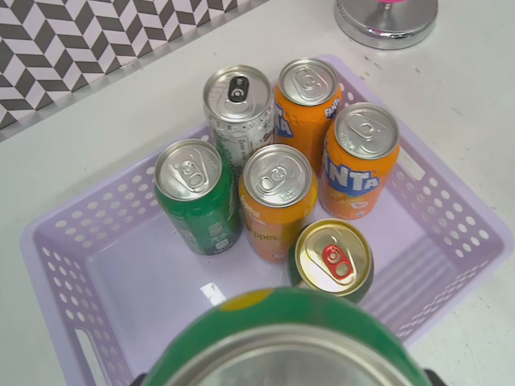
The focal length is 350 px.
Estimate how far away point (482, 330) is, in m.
0.34
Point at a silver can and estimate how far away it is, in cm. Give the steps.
Position in the image: (236, 89)
Edge pixels: (211, 131), (273, 109)
Apparent size = sqrt((273 - 211)^2 + (131 - 109)^2) = 66 px
True size: about 5.2 cm
Depth = focal length * true size / apparent size = 350 * 5.2 / 66 = 27.6 cm
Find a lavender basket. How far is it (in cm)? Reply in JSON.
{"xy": [120, 283], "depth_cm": 36.4}
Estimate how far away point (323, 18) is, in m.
0.54
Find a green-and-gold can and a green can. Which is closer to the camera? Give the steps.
Green-and-gold can: pixel (331, 267), depth: about 25.4 cm
Green can: pixel (194, 188), depth: about 28.3 cm
Compare the depths: 25.4 < 28.3
Closer to the camera: green-and-gold can
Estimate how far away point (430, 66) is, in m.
0.49
